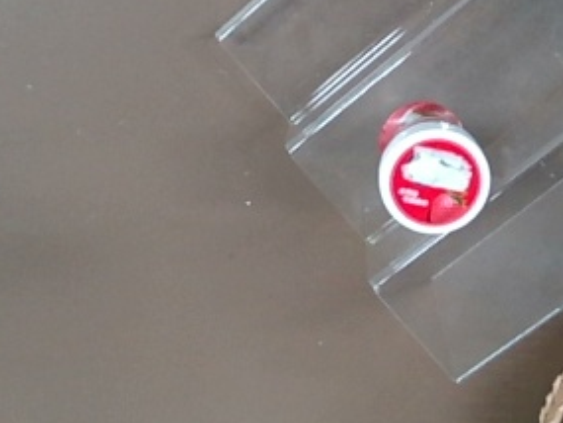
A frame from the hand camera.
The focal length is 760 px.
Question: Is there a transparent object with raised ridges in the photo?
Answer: Yes, a transparent object with raised ridges is visible.

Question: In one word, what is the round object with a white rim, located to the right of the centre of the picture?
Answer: Container

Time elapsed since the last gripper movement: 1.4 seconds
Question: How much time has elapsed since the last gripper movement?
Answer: The time elapsed since the last gripper movement is 1.4 seconds.

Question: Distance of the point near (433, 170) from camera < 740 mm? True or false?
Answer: true

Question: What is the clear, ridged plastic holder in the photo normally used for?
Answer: It is normally used for holding and organizing items.

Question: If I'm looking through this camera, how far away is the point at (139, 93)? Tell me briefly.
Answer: 545 mm.

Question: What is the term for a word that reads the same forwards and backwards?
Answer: A palindrome

